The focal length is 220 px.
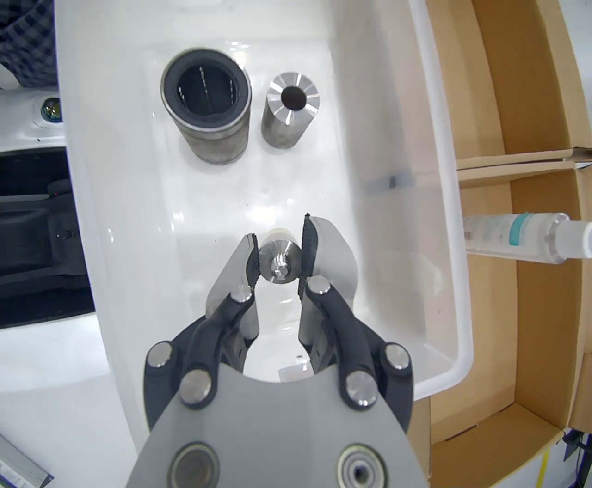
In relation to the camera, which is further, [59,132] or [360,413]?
[59,132]

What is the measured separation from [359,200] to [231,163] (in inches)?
4.82

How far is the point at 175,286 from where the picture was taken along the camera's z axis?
0.615 ft

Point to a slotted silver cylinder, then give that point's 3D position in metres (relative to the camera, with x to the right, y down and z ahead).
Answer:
[289,112], at (0.002, -0.085, 0.153)

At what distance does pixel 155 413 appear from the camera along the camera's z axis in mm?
57

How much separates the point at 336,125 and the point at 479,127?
0.18m

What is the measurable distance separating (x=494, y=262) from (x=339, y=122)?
0.25 meters

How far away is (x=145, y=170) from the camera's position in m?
0.18

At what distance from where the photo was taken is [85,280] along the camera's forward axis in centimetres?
47.1

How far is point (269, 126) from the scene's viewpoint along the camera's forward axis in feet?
0.57

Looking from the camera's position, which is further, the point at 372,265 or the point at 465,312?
the point at 372,265

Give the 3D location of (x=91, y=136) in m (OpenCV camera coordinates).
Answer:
(-0.105, -0.053, 0.115)

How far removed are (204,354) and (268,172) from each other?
0.17m

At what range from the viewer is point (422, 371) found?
0.446ft

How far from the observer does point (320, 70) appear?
0.668ft

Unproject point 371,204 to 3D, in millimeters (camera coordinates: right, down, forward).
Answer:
(75, -26, 193)

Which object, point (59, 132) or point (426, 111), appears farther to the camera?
point (59, 132)

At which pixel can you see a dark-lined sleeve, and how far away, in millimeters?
[206, 117], 126 millimeters

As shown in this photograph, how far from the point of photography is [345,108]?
203 mm
